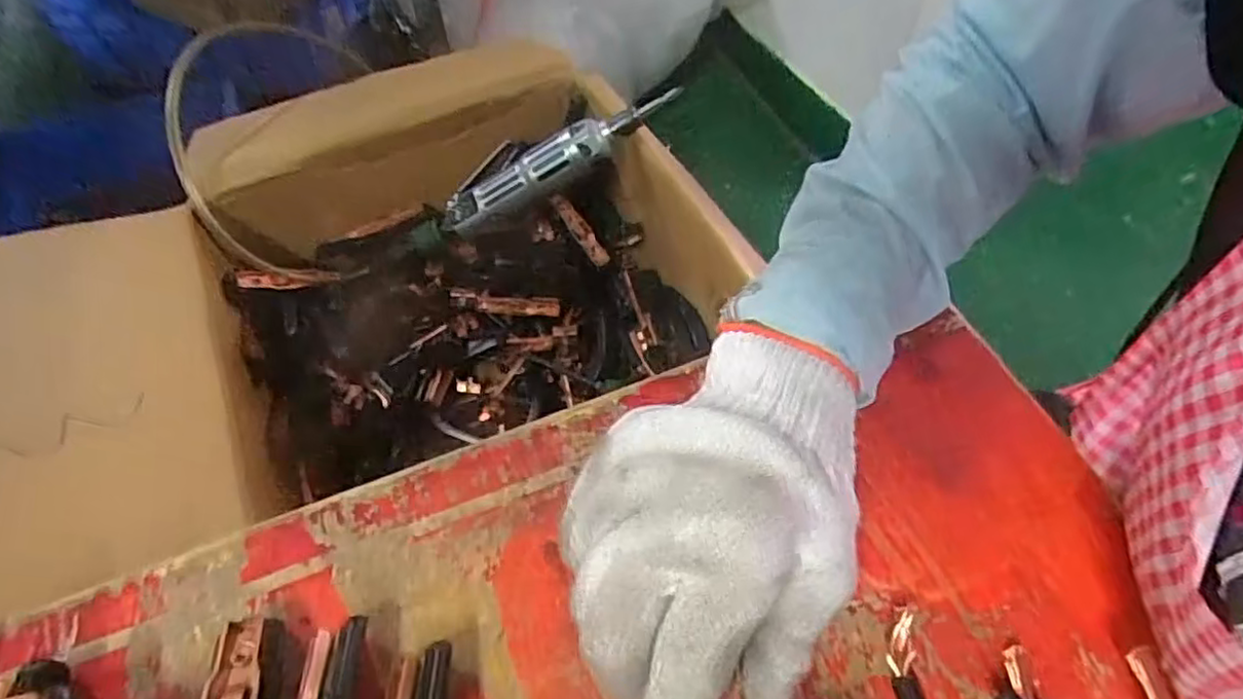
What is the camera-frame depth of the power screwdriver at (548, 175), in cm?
59.0
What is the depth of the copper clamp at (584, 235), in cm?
65.8
